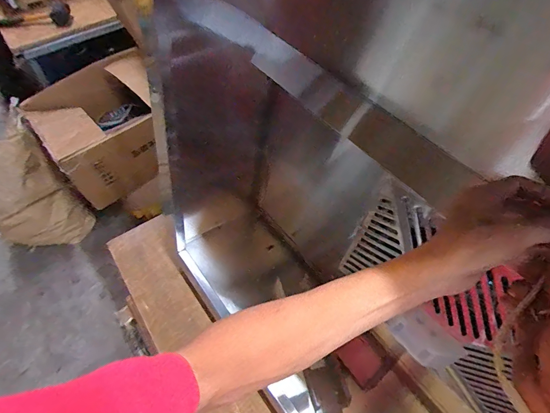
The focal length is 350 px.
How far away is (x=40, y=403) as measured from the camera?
243 millimetres

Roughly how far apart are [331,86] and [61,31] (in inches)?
52.55

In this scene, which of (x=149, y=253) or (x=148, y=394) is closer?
(x=148, y=394)

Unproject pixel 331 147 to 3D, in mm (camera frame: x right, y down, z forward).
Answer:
(155, -161, 964)

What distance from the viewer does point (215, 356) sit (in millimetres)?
324

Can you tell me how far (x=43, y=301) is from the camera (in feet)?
5.007

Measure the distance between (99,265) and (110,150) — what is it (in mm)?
590

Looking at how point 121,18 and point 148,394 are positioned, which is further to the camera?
point 121,18

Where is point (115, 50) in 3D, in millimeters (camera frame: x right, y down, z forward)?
(-735, -718, 1587)

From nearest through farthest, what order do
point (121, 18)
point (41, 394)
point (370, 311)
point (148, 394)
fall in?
point (41, 394) < point (148, 394) < point (370, 311) < point (121, 18)

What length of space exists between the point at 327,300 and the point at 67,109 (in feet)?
5.158

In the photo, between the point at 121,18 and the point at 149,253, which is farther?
the point at 121,18

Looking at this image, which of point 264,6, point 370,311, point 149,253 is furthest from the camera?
point 149,253

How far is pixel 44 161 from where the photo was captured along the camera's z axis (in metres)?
1.333

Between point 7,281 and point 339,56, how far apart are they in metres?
1.710

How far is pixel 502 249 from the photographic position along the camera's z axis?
0.974 ft

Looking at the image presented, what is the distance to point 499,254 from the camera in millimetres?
300

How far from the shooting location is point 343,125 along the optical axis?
915 mm

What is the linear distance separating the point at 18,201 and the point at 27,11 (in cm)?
77.7

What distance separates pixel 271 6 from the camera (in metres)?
0.605

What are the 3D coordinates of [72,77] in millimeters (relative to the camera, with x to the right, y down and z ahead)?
(-842, -538, 1432)

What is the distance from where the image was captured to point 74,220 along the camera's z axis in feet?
5.325

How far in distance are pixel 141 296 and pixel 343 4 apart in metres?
0.777
